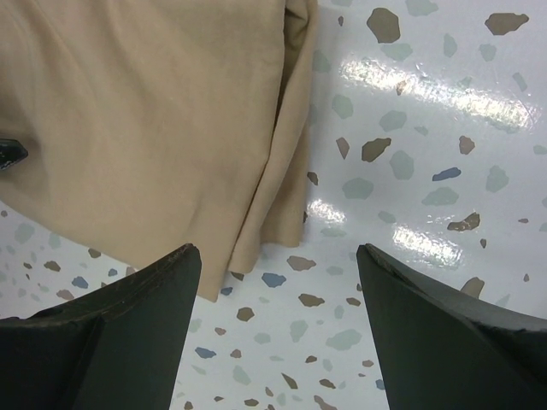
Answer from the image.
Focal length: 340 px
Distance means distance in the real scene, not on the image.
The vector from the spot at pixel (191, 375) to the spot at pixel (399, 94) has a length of 29.0 centimeters.
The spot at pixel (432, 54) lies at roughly 19.0 centimeters from the camera.
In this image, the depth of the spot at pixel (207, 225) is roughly 22.8 centimeters.
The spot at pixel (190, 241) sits 23.7 centimeters from the camera.
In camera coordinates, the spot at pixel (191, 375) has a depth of 30.7 centimeters.
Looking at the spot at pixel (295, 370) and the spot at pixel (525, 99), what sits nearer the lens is the spot at pixel (525, 99).
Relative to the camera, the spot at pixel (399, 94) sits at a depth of 20.0 centimeters.
